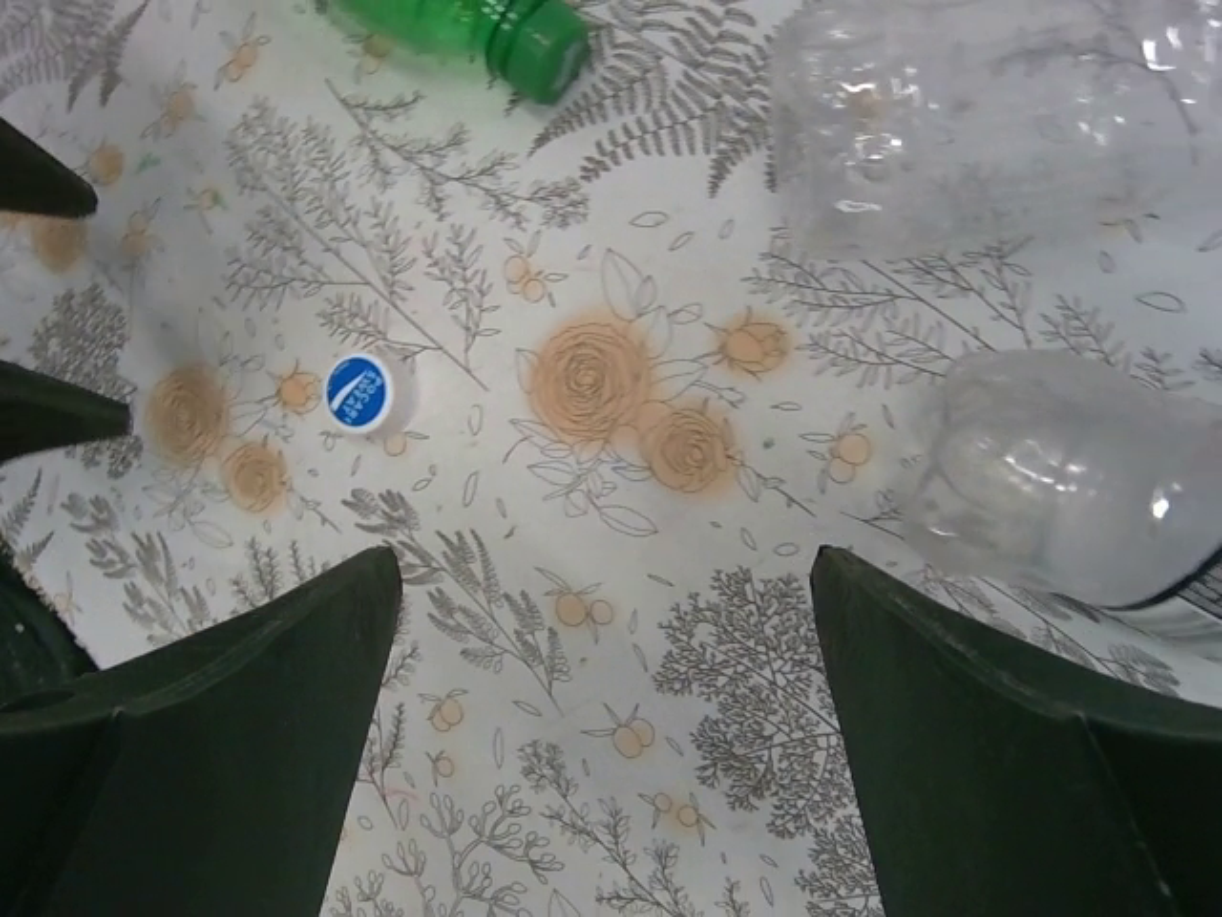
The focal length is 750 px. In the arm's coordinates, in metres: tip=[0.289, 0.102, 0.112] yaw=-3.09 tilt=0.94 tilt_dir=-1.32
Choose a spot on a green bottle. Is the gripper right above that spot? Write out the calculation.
Green bottle: at (531, 42)
Spot straight below the gripper: (690, 537)
Offset right in the picture ~ -0.042 m
Offset up in the picture ~ 0.153 m
Picture right, in the arm's axes = (cos(yaw), sin(yaw)) = (cos(-3.09), sin(-3.09)) = (-0.999, -0.052)
Picture up, in the arm's axes = (-sin(yaw), cos(yaw)) = (0.052, -0.999)
Move = offset right * picture right + offset up * picture up = -0.042 * (-0.999, -0.052) + 0.153 * (0.052, -0.999) = (0.050, -0.151) m
New position = tip + move = (0.289, 0.102) + (0.050, -0.151) = (0.339, -0.049) m
Distance to move = sqrt(0.050**2 + (-0.151)**2) = 0.159 m
Lined up (within 0.02 m)? 0.159 >= 0.02, so no
